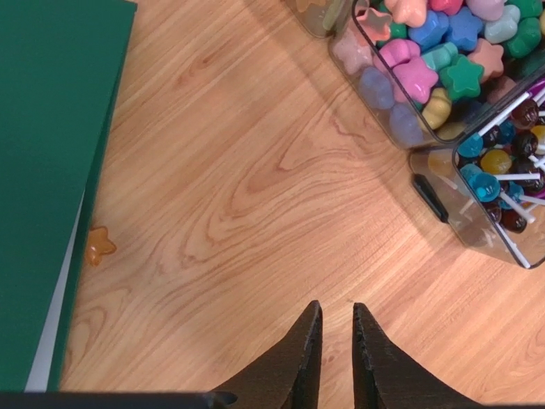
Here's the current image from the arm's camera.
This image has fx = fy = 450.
Q1. tcp to the green book along the approach axis, how far
A1. 11.4 cm

Q2. How should I move, left or right, to get my gripper in line with the green book?
A2. left

Q3. What side-to-side motion aligns the claw with the small orange star sweet seen at (x=99, y=246)?
A3. 13.0 cm to the left

Q4. How far in front of the tool tip does the small orange star sweet seen at (x=99, y=246) sit along the gripper's pointing direction, ignoring sideways offset?
A4. 7.7 cm

